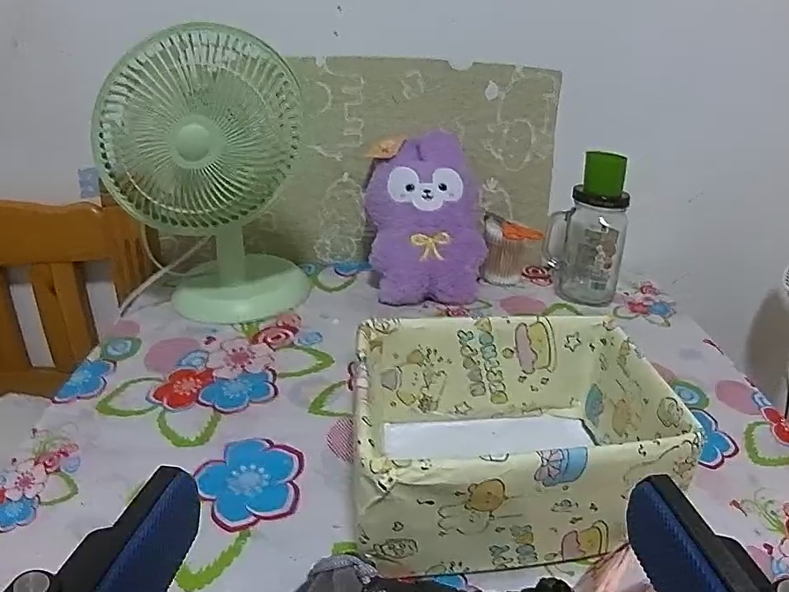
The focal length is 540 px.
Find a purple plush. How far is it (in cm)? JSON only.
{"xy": [423, 194], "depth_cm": 62.7}
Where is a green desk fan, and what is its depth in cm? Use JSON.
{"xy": [197, 118], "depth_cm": 44.0}
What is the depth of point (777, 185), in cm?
74.0
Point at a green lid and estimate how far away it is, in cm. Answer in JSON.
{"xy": [605, 170], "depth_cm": 58.8}
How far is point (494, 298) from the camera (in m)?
0.66
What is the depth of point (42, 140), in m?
0.63
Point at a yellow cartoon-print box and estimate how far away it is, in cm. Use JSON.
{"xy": [526, 509], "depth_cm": 27.3}
